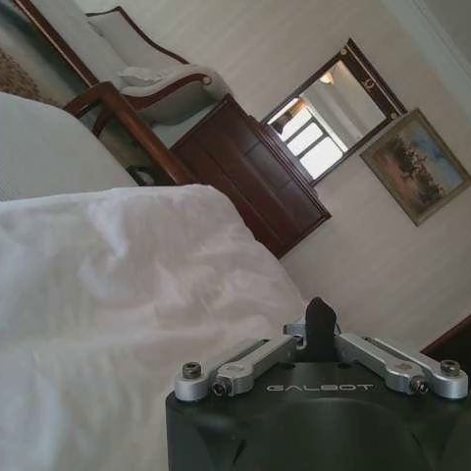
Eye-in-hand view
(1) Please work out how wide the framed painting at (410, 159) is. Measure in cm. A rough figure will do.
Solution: 82 cm
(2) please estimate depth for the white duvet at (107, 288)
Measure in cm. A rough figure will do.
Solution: 47 cm
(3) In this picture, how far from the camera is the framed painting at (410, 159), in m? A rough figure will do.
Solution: 3.28 m
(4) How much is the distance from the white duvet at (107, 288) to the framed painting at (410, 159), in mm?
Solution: 3172 mm
